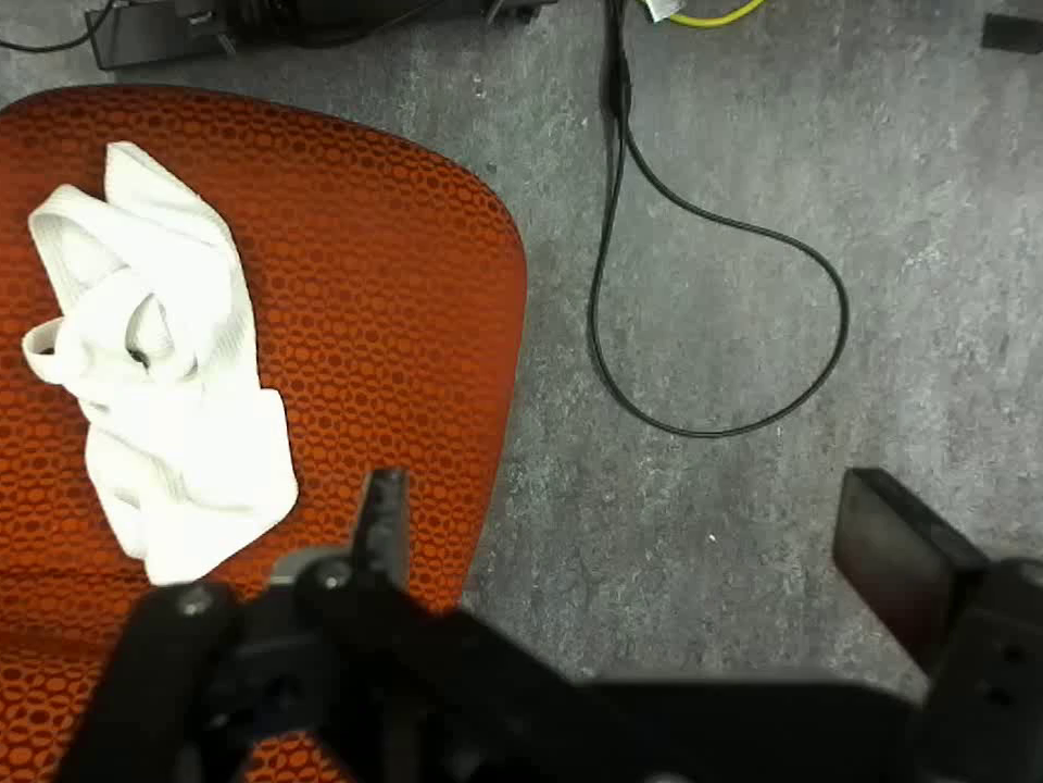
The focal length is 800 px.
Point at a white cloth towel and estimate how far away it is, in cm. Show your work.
Position in the image: (145, 346)
Endpoints: (74, 187), (251, 540)
Size in the image = √((251 - 74)² + (540 - 187)²) = 395 px
Real size ≈ 32.4 cm
Distance = focal length · real size / size in the image = 800 · 32.4 / 395 = 65.6 cm
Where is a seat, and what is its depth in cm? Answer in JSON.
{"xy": [377, 237], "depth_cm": 70.5}
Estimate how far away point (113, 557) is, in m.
0.728
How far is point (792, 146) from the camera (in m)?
1.220
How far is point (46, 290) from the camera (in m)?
0.659
